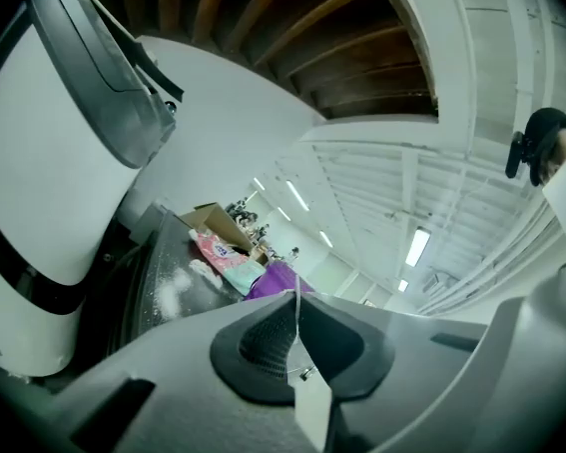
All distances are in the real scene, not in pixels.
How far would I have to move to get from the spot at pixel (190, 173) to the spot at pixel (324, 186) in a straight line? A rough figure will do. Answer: 2.5 m
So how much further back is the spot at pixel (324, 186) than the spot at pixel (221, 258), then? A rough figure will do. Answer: 2.5 m
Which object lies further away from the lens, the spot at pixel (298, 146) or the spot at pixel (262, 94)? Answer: the spot at pixel (298, 146)
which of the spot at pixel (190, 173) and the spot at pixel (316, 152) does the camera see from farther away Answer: the spot at pixel (316, 152)
